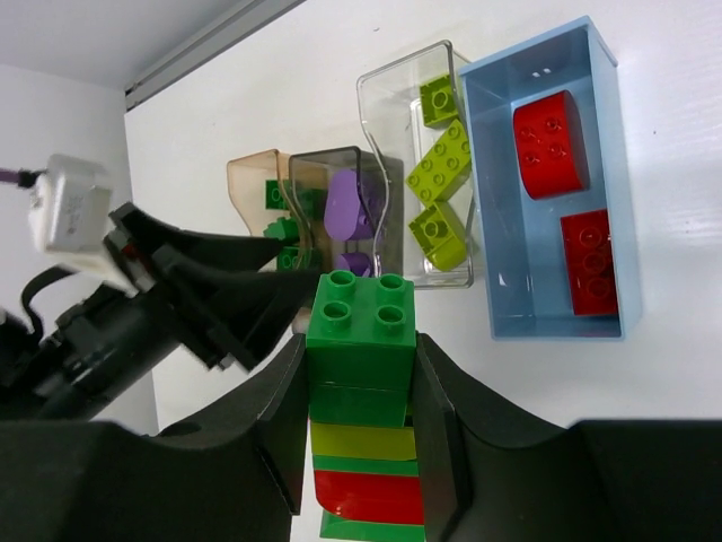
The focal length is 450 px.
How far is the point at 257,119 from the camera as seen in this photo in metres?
0.506

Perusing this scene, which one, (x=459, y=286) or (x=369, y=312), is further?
(x=459, y=286)

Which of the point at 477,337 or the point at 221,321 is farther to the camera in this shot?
the point at 477,337

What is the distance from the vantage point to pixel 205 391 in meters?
0.636

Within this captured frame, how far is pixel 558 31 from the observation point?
228 millimetres

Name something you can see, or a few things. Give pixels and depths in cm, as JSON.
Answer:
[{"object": "light blue bin", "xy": [502, 226], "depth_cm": 29.1}]

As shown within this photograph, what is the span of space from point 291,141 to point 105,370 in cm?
29.9

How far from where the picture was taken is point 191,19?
1.773 ft

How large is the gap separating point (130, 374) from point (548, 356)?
0.284 m

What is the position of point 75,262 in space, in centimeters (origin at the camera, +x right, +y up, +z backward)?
(-16.0, 0.8, -24.0)

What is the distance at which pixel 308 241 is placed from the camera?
40.5cm

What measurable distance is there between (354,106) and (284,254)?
6.27 inches

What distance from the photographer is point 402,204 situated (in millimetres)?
382

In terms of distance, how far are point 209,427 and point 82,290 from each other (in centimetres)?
81.7

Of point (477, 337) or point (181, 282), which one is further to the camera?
point (477, 337)

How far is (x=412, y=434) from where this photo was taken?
147mm

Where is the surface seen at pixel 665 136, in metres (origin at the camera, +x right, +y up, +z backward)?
(0.179, 0.085, -0.265)

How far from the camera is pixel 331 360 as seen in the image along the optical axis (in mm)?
130
